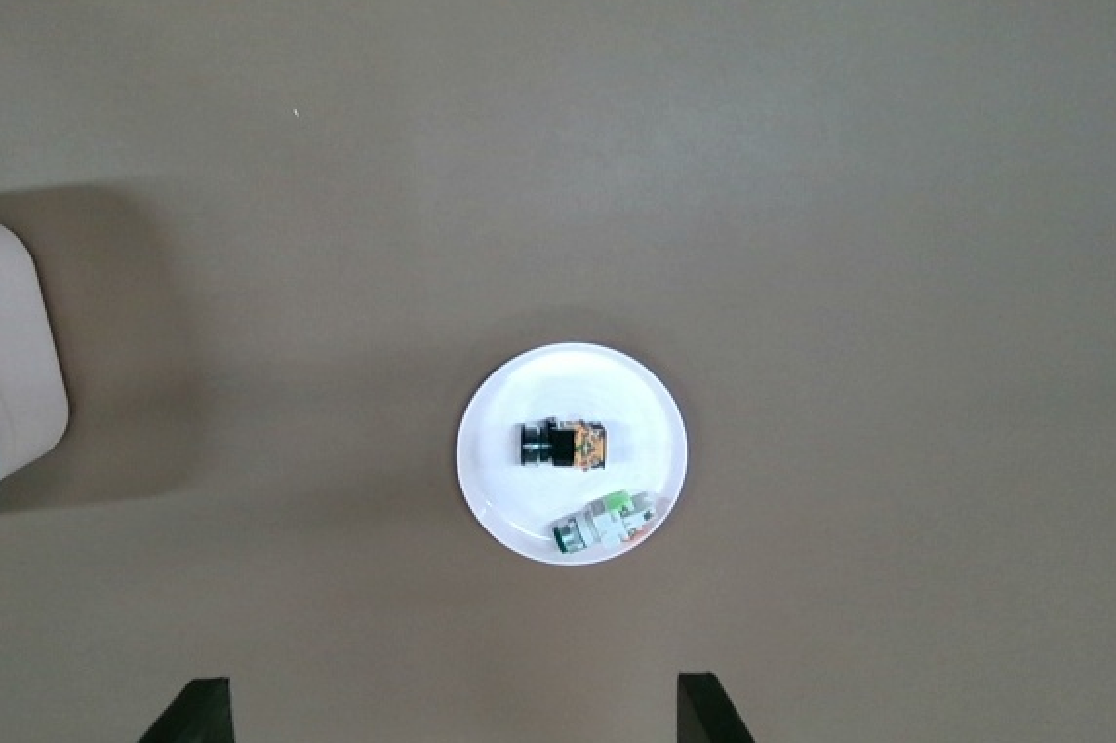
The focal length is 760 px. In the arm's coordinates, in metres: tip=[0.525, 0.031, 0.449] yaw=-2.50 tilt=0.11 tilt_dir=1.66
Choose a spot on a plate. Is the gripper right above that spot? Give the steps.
Plate: pixel (562, 381)
Where the gripper would land: (516, 373)
Gap right in the image: about 0.036 m
Gap up in the image: about -0.007 m
Image right, in the arm's axes = (cos(yaw), sin(yaw)) = (cos(-2.50), sin(-2.50)) = (-0.801, -0.598)
Image up, in the arm's axes = (-sin(yaw), cos(yaw)) = (0.598, -0.801)
Move = gap right * image right + gap up * image up = 0.036 * (-0.801, -0.598) + (-0.007) * (0.598, -0.801) = (-0.033, -0.016) m
Target = tip + move = (0.525, 0.031) + (-0.033, -0.016) = (0.492, 0.015) m
Length of the move = sqrt((-0.033)^2 + (-0.016)^2) = 0.037 m
Lined up (within 0.02 m)? 0.037 >= 0.02, so no
